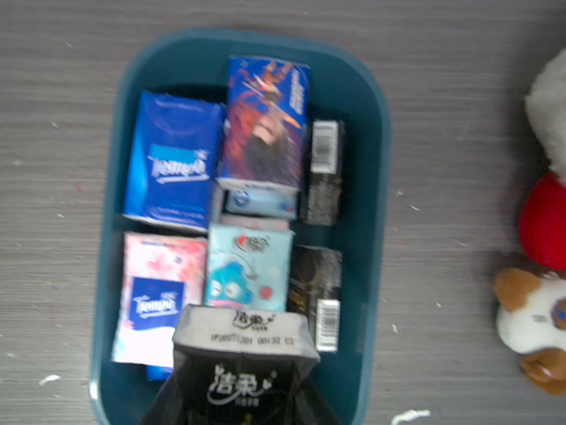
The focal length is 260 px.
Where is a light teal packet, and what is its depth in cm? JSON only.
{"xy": [247, 267], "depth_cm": 15.5}
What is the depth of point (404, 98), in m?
0.217
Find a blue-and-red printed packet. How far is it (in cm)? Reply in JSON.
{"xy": [265, 121], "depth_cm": 15.3}
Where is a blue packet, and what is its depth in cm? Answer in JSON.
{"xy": [172, 161], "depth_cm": 15.4}
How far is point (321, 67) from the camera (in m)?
0.160
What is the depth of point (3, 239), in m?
0.214
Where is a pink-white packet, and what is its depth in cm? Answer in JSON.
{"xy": [160, 291], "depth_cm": 15.4}
